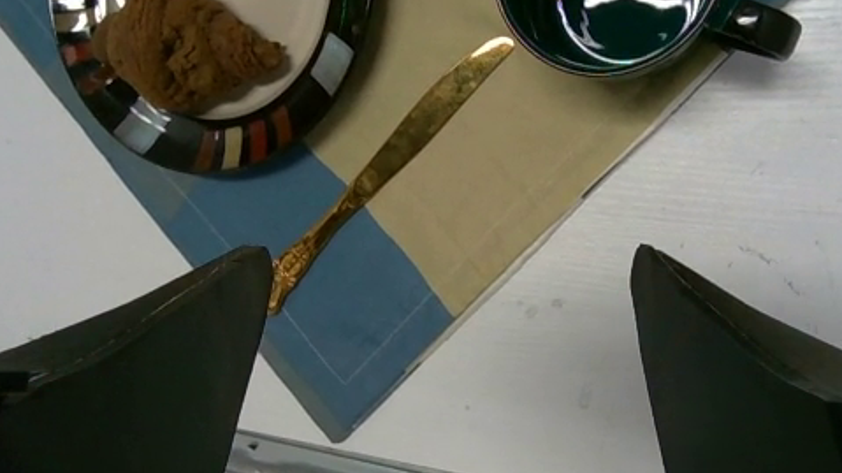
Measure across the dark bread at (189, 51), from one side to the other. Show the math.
Physical size ~ 6.9 cm
Edge pixels: (152, 105), (223, 4)
Apparent size = sqrt((223 - 152)**2 + (105 - 4)**2) = 123 px
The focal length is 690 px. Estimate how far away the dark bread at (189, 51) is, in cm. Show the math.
Depth = focal length * physical size / apparent size = 690 * 6.9 / 123 = 38.7 cm
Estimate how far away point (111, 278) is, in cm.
46.1
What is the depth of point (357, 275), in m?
0.40
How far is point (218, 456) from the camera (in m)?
0.12
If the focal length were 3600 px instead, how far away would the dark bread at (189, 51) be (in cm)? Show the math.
Depth = focal length * physical size / apparent size = 3600 * 6.9 / 123 = 202.0 cm
